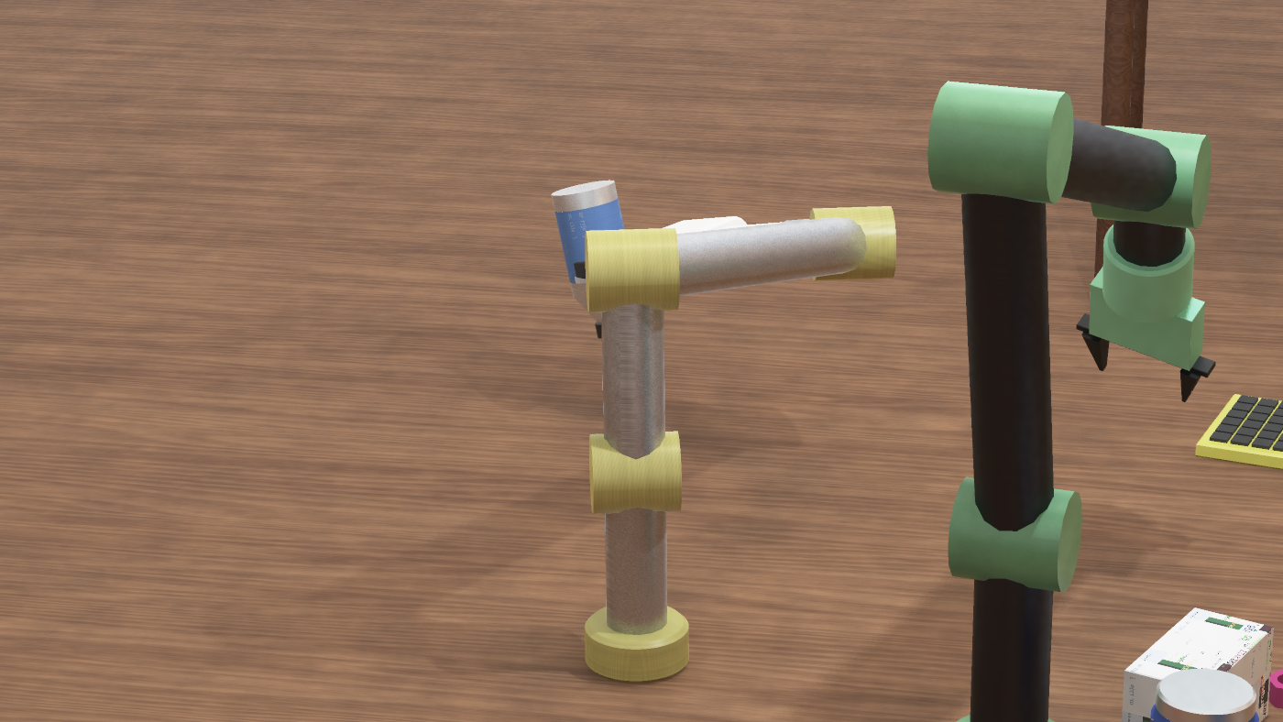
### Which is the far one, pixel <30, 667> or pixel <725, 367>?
Comparing how far pixel <30, 667> and pixel <725, 367> are from the camera, the farther is pixel <725, 367>.

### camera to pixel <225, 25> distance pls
The camera sees pixel <225, 25> at a depth of 4.28 m.

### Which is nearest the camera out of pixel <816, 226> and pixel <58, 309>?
For pixel <816, 226> versus pixel <58, 309>, closer to the camera is pixel <816, 226>.

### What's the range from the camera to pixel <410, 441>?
Along the camera's viewing axis, pixel <410, 441> is 2.93 m out.

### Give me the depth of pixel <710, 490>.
Looking through the camera, pixel <710, 490> is about 2.82 m away.

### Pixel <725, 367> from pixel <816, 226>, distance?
Straight-line distance, pixel <725, 367> to pixel <816, 226>: 0.47 m.

